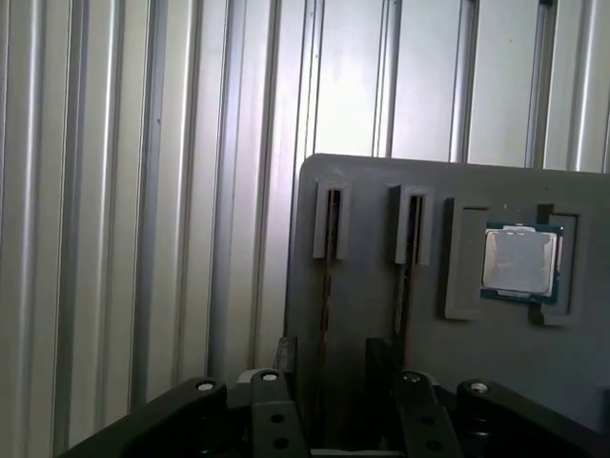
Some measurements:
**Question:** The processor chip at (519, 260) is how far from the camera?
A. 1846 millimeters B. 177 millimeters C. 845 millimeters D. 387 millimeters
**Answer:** B

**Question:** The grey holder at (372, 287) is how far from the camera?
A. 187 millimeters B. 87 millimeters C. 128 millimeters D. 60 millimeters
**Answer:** A

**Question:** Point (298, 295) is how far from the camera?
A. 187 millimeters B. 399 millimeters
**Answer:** A

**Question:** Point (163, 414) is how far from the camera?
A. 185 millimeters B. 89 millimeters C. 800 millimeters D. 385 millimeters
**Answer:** B

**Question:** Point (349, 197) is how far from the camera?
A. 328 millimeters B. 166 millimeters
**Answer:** B

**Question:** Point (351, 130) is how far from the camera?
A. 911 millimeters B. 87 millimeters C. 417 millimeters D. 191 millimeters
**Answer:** D

